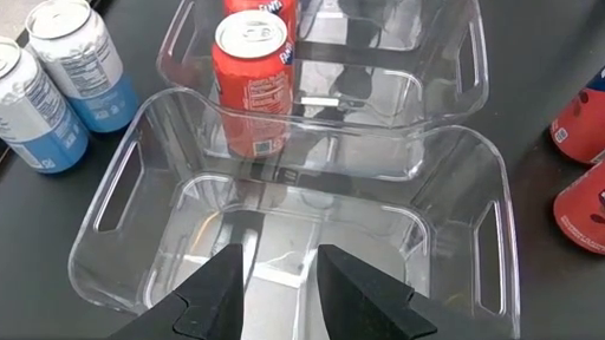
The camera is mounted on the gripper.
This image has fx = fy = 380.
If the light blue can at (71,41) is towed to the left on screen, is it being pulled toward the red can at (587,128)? no
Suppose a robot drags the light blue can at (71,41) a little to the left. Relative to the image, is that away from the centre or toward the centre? away from the centre
